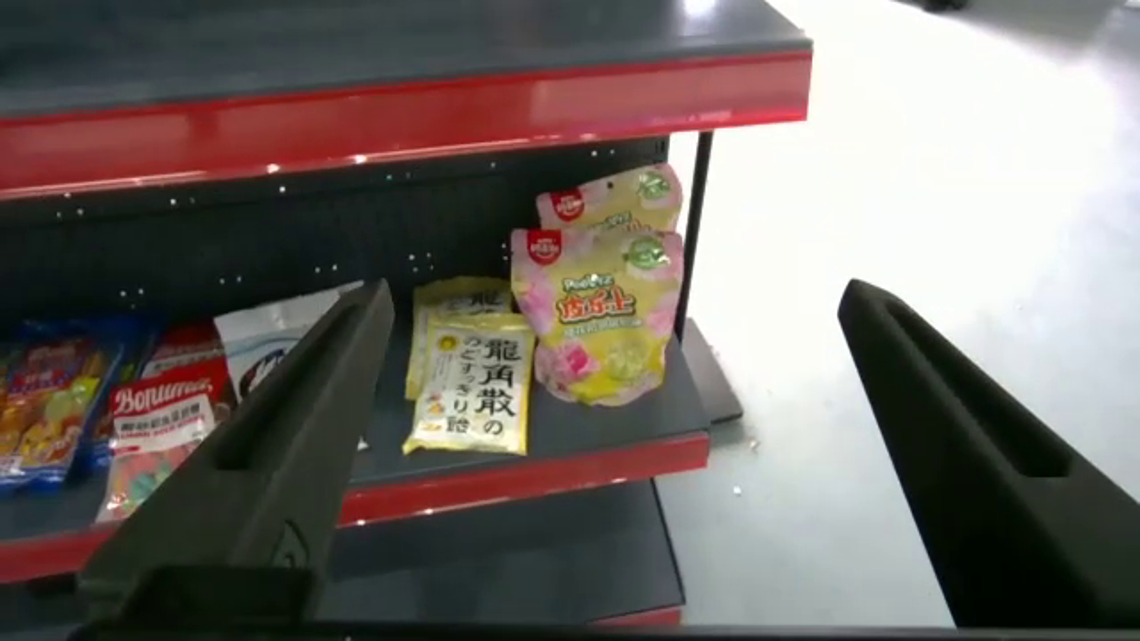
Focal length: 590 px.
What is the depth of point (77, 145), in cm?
29.6
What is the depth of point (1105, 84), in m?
2.178
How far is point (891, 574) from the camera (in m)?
1.128
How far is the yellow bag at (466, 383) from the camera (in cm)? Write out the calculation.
Real size ≈ 11.6 cm
Edges: (424, 380), (527, 388)
Size in pixels = √((527 - 424)² + (388 - 380)²) = 103 px
Distance from the camera = focal length × real size / size in pixels = 590 × 11.6 / 103 = 66.4 cm
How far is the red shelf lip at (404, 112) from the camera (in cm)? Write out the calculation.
Real size ≈ 3.8 cm
Edges: (402, 84), (409, 158)
Size in pixels = √((409 - 402)² + (158 - 84)²) = 74 px
Distance from the camera = focal length × real size / size in pixels = 590 × 3.8 / 74 = 30.3 cm
